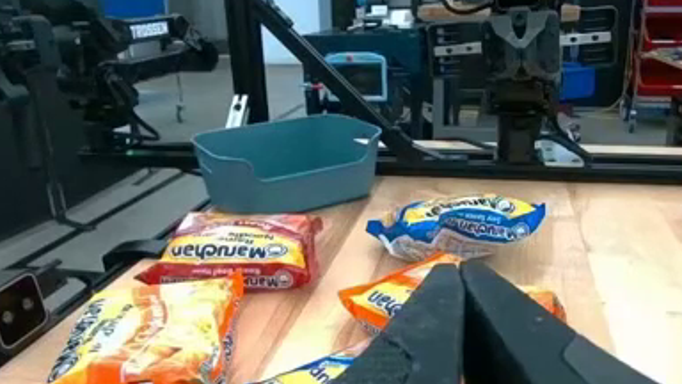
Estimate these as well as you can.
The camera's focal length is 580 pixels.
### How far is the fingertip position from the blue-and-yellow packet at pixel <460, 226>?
Approximately 37.6 cm.

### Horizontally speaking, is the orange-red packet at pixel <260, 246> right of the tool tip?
no

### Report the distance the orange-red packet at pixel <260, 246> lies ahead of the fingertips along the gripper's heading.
That'd be 34.0 cm.

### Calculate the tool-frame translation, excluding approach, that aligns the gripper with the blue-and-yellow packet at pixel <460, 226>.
It's 4.1 cm to the right and 14.5 cm down.

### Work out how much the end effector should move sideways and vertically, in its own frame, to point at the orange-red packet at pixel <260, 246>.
Aligning the claw with the orange-red packet at pixel <260, 246> in gripper coordinates takes 12.8 cm to the left and 16.1 cm down.

